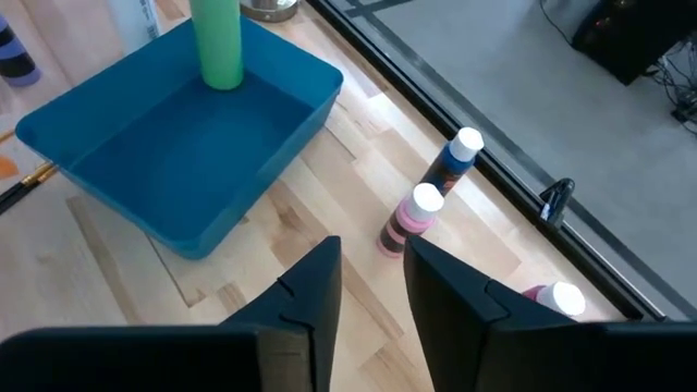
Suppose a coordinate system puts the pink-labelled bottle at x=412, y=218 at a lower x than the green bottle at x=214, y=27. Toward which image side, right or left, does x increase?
left
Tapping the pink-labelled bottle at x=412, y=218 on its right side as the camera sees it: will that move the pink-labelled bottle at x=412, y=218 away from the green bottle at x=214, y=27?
no
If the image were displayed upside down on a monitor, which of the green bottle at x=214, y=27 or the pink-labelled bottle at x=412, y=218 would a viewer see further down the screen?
the green bottle
